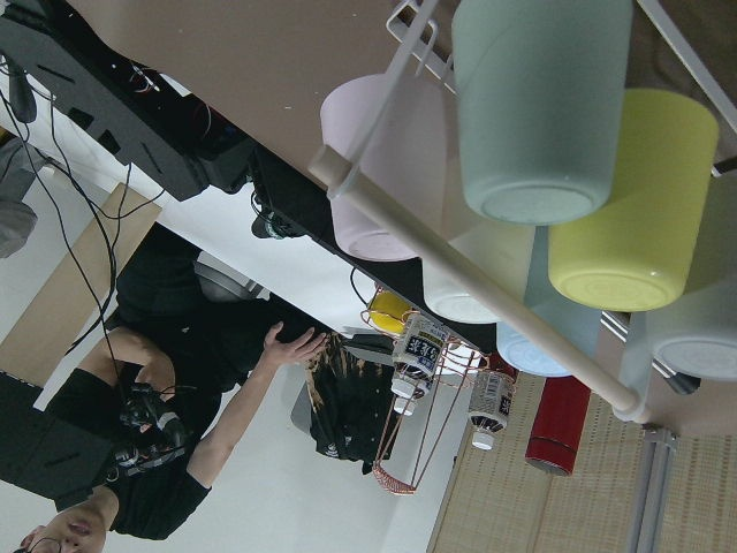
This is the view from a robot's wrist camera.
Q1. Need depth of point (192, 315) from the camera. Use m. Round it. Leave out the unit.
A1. 1.45

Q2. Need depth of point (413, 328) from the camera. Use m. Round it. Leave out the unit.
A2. 0.77

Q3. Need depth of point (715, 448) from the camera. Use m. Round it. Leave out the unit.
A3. 0.84

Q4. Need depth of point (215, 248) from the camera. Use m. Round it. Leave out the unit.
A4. 1.07

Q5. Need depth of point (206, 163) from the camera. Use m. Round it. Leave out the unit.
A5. 0.52

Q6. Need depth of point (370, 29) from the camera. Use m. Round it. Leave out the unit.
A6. 0.30

